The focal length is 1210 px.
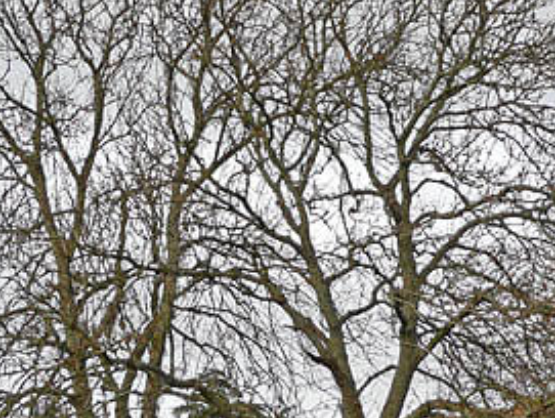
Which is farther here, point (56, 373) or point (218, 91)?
point (218, 91)

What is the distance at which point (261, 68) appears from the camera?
17.6m

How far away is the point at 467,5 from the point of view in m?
16.8

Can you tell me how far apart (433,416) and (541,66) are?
198 inches

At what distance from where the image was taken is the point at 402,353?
1680 cm

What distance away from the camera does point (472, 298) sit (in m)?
15.0

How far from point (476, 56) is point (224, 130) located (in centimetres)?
403

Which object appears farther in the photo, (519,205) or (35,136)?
(35,136)

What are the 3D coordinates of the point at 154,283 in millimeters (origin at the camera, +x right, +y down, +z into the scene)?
(-1753, 1066, 17125)

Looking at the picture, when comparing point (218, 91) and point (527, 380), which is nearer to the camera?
point (527, 380)

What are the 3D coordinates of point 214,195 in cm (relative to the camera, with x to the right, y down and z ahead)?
(-89, -18, 1686)

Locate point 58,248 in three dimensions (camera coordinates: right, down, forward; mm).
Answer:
(-2878, 524, 15762)

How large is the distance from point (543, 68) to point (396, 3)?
2.35m

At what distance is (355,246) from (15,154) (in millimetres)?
7694

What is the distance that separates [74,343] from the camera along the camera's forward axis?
15.5 m

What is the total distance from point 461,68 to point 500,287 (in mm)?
3358

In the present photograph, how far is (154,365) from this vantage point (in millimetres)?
16443

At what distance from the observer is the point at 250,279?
1574 centimetres

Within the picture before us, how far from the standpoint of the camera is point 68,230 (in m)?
19.2

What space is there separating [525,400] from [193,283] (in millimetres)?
4993

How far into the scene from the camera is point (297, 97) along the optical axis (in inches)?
666
